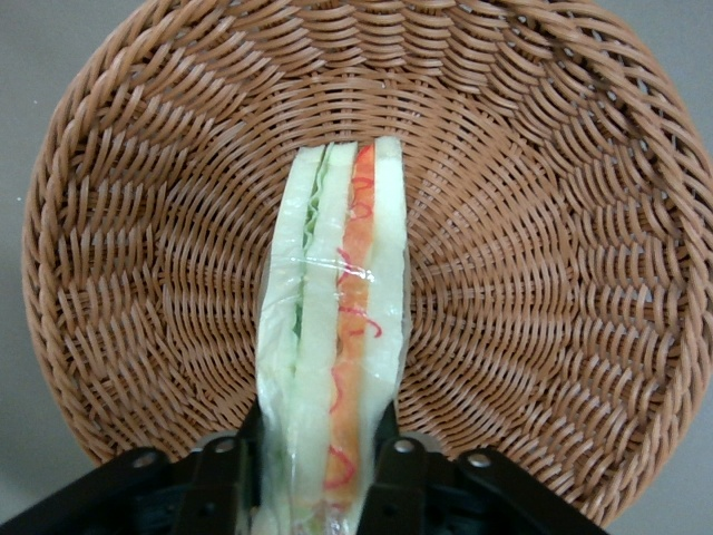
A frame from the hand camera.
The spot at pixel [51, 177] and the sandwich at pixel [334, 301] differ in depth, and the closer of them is the sandwich at pixel [334, 301].
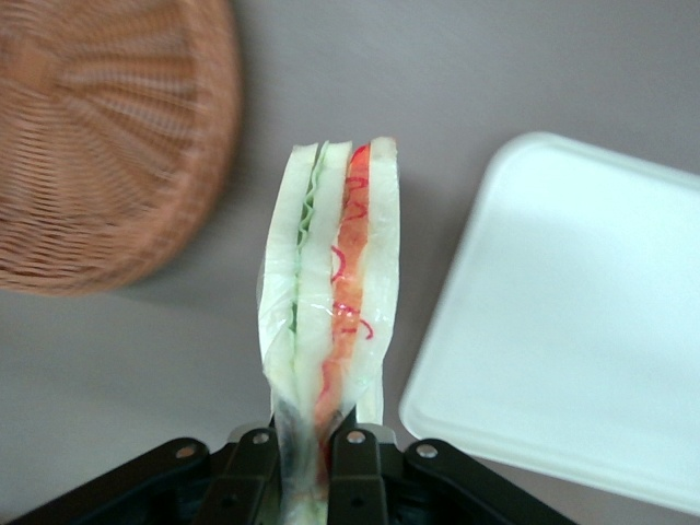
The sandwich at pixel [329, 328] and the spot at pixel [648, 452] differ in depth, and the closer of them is the sandwich at pixel [329, 328].
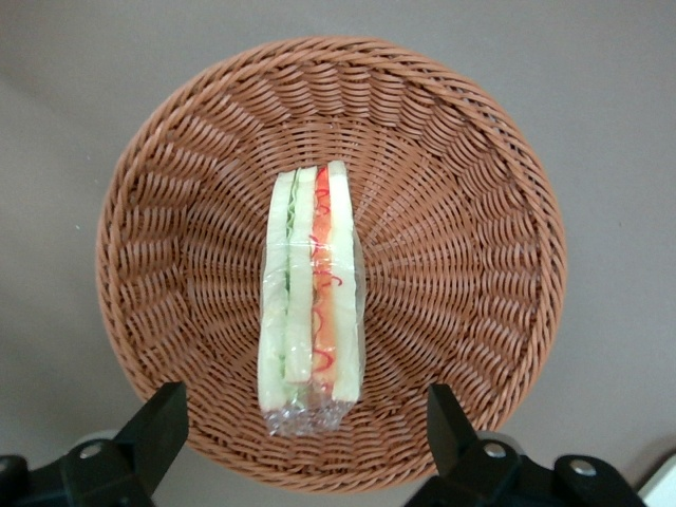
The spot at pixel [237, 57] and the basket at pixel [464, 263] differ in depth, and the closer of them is the spot at pixel [237, 57].
